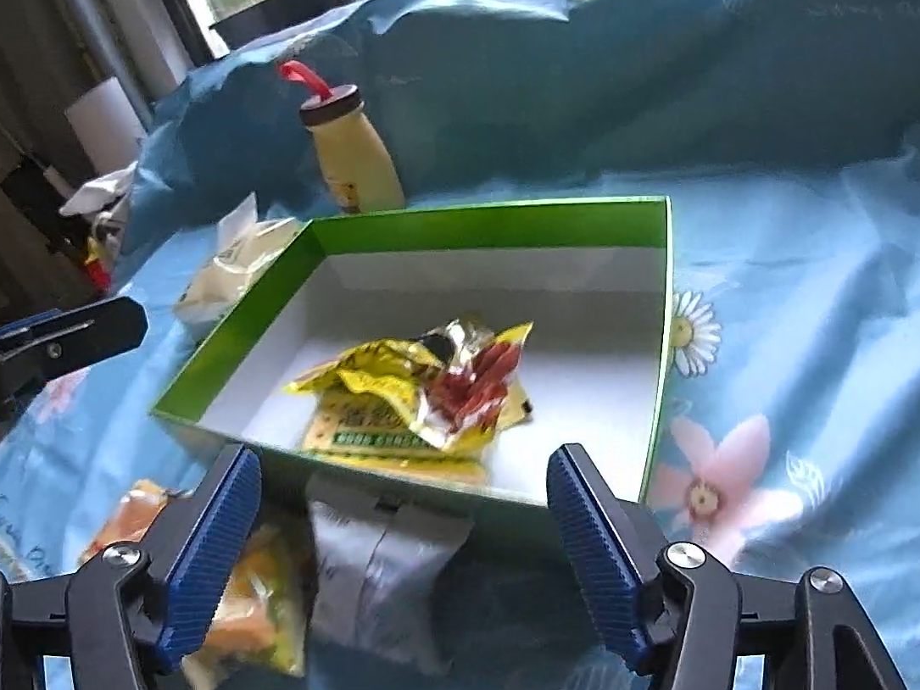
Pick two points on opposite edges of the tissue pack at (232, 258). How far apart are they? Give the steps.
Physical span ≈ 12.1 cm
Endpoints: (178, 318), (267, 220)
Span in pixels = √((267 - 178)² + (318 - 220)²) = 132 px
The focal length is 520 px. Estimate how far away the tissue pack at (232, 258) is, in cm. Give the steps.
Depth = focal length × physical span / span in pixels = 520 × 12.1 / 132 = 47.7 cm
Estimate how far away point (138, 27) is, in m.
1.126
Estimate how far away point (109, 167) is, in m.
1.105
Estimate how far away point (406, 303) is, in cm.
40.0
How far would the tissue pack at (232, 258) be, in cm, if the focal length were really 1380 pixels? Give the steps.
Depth = focal length × physical span / span in pixels = 1380 × 12.1 / 132 = 126.5 cm
